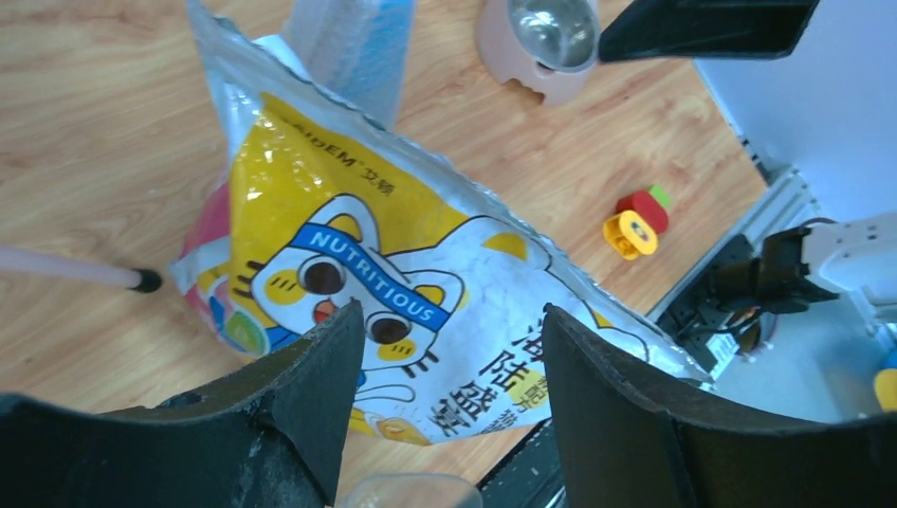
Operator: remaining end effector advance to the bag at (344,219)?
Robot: 3.3 inches
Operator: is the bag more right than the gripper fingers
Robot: no
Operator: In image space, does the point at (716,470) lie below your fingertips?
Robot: yes
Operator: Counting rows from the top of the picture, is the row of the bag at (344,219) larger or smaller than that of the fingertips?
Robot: smaller
